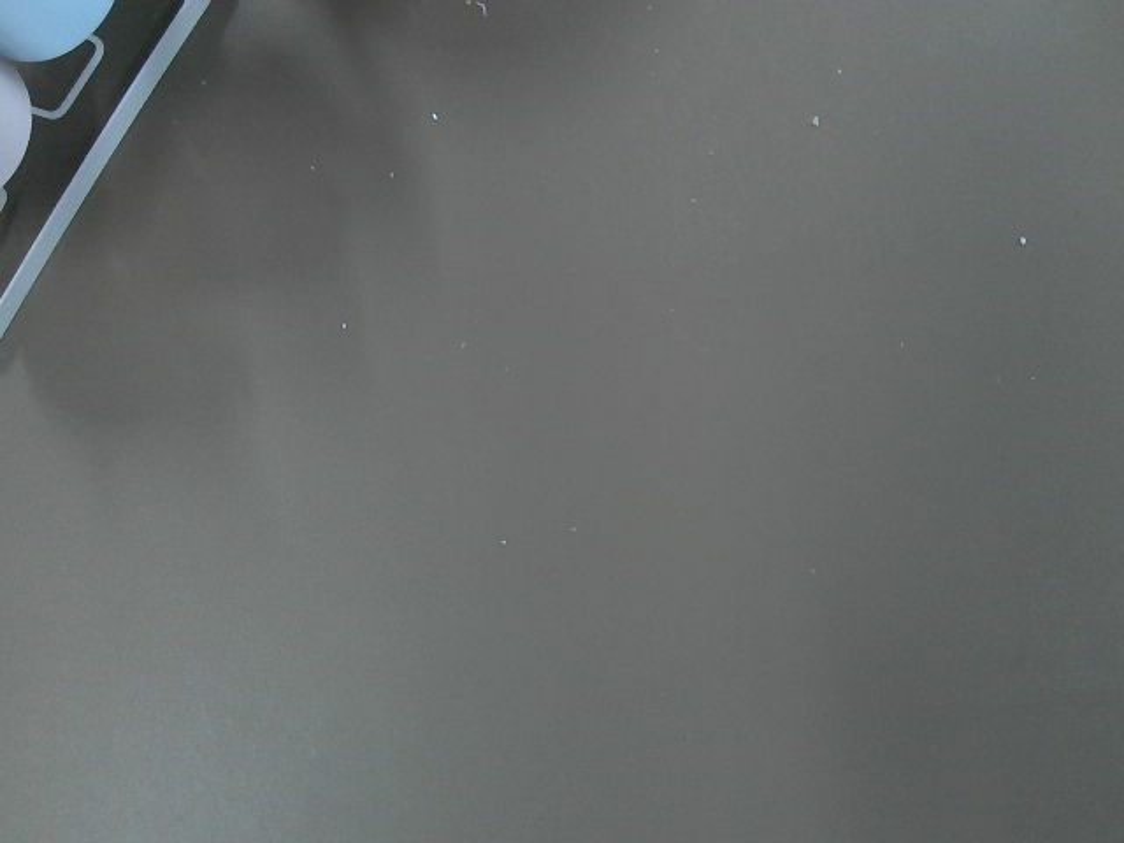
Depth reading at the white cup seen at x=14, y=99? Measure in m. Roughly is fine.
0.32
